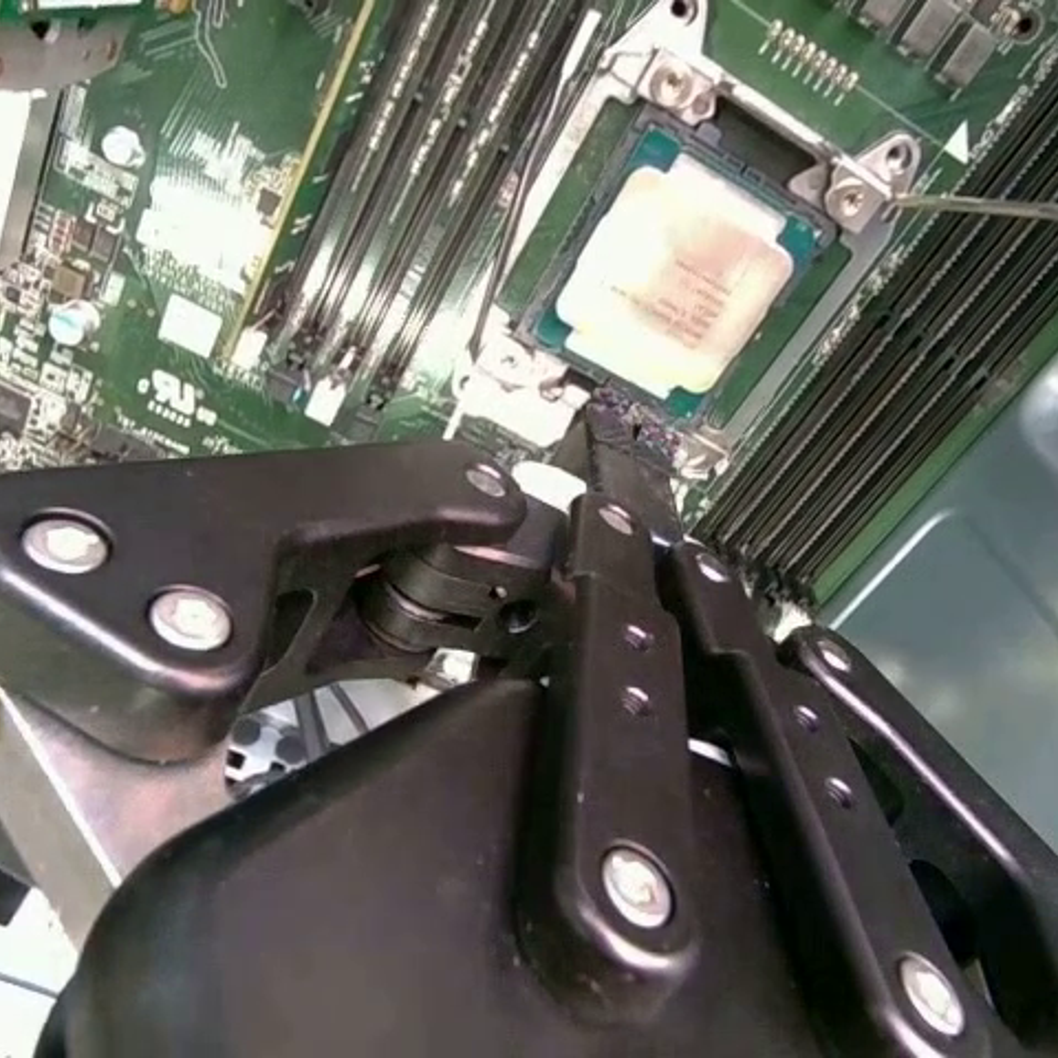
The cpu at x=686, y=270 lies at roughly 19 cm from the camera.
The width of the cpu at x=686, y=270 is 4 cm.
